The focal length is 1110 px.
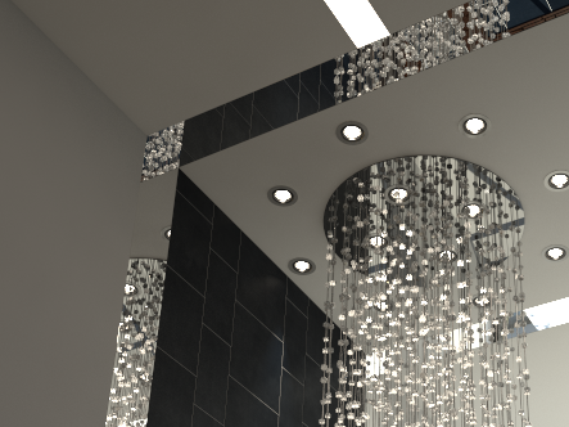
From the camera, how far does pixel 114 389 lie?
229 inches

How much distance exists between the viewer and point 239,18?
6186 mm

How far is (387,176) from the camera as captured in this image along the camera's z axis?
6995mm

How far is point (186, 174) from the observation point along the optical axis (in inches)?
281

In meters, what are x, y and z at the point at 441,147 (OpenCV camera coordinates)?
(0.93, -0.39, 6.78)

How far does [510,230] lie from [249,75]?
5.99 ft

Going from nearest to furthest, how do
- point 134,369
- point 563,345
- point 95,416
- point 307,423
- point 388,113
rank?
point 95,416 → point 134,369 → point 388,113 → point 307,423 → point 563,345

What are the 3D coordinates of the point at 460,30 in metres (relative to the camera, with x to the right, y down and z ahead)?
(0.93, -0.94, 6.11)

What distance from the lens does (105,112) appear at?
6.62m

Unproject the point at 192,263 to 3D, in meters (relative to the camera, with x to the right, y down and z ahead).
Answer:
(-0.55, 0.30, 6.85)

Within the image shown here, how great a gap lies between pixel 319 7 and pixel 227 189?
5.02ft

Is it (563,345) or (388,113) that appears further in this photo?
(563,345)

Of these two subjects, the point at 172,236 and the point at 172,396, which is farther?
the point at 172,236

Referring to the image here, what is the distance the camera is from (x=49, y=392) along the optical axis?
17.7 ft

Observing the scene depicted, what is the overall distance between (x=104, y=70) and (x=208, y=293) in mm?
1379

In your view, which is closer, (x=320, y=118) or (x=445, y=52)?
(x=445, y=52)

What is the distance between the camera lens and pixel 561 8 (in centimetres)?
595

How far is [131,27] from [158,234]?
112cm

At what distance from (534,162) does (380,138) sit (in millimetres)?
948

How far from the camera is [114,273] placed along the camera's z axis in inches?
243

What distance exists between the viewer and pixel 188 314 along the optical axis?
6634mm

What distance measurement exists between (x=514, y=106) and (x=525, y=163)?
0.48 metres

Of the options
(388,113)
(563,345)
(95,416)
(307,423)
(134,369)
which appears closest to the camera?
(95,416)
